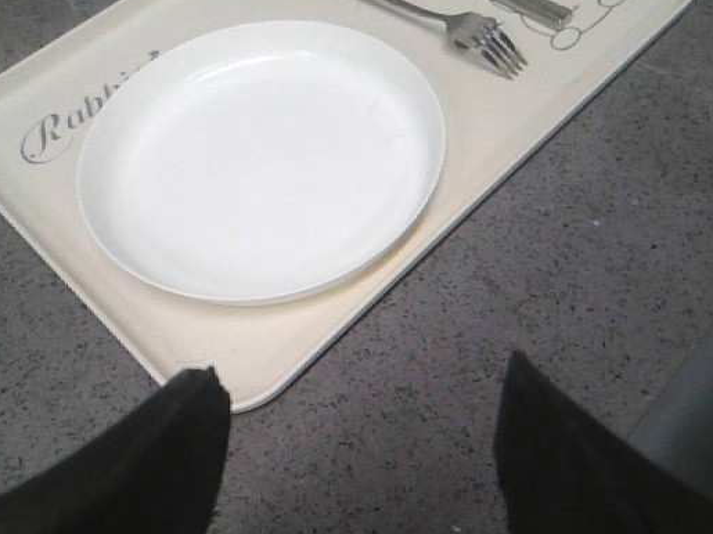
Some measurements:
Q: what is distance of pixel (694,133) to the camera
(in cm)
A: 34.5 centimetres
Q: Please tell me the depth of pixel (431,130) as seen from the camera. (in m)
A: 0.346 metres
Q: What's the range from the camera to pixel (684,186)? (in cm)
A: 32.8 centimetres
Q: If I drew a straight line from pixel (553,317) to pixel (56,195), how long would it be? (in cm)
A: 25.9 centimetres
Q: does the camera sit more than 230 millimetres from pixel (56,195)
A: yes
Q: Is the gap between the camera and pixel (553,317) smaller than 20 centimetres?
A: no
